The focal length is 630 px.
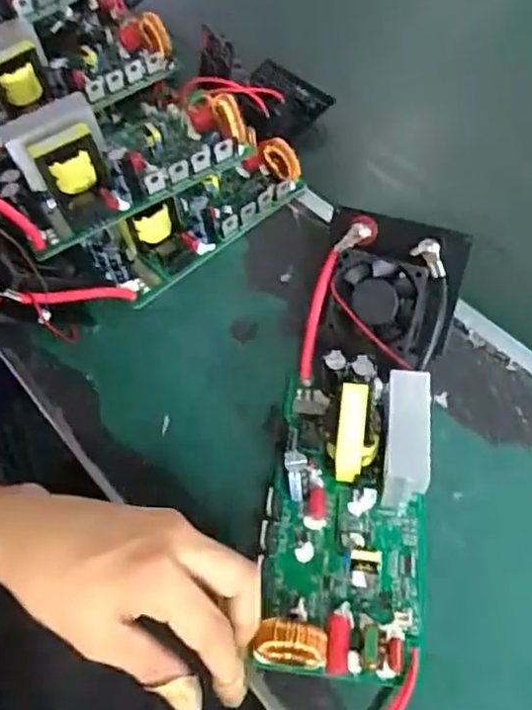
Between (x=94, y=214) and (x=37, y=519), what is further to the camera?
(x=94, y=214)

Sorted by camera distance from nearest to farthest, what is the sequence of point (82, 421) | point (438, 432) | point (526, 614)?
point (526, 614) < point (438, 432) < point (82, 421)

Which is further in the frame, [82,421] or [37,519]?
[82,421]

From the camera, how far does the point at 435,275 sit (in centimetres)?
42.2

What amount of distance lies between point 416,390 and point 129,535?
0.19 meters

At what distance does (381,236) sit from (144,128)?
0.23 metres

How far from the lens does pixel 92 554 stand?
303 mm

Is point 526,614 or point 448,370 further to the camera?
point 448,370

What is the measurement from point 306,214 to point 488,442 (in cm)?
25.4

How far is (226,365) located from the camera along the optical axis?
49.6 centimetres

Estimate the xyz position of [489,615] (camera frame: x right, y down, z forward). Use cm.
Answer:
(12.8, 14.9, 36.6)

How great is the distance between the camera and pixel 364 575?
378 millimetres

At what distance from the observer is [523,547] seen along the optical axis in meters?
0.38

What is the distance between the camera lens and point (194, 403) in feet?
1.59

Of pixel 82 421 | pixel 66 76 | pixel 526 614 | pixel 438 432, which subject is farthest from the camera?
pixel 66 76

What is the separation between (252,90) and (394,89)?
0.82 meters

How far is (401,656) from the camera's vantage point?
352mm

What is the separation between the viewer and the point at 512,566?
14.82 inches

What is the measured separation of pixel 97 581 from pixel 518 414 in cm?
28.9

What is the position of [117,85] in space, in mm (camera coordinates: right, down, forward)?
(-134, -242, 562)

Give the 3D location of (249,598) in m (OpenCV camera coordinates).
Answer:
(-0.008, 0.127, 0.332)

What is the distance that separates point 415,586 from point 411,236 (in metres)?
0.22

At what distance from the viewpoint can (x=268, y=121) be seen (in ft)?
2.02
